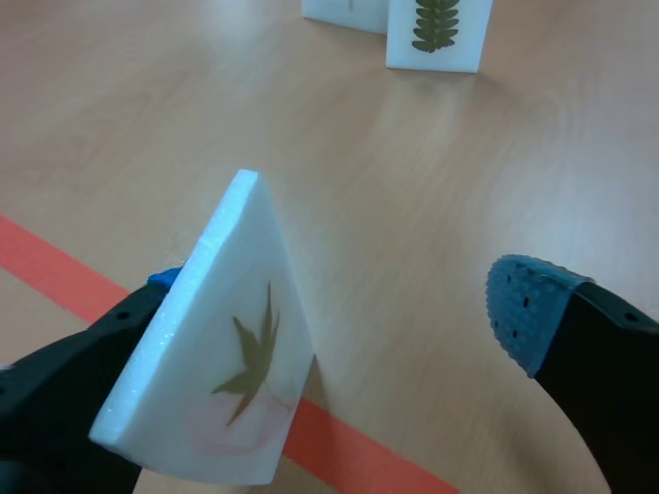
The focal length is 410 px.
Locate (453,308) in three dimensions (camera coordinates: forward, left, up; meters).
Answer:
(0.169, -0.050, -0.022)

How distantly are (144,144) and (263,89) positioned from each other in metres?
0.085

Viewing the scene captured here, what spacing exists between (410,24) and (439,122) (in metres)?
0.075

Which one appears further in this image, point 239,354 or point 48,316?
point 48,316

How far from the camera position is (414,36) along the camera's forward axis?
0.267m

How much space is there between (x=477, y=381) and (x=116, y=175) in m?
0.207

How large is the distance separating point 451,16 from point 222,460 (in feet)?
0.908

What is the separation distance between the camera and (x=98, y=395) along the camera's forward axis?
0.241ft

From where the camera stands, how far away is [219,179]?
0.713ft

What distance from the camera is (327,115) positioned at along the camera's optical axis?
24.9cm

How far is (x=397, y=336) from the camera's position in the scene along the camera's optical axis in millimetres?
161

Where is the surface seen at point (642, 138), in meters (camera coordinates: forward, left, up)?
(0.232, -0.178, 0.068)

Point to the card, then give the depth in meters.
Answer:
[232,360], 0.089 meters

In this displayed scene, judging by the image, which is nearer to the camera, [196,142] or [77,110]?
[196,142]

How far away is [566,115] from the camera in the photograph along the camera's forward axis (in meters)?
0.246

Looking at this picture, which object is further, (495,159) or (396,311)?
(495,159)

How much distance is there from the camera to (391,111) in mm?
251

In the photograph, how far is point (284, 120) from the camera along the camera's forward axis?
247mm
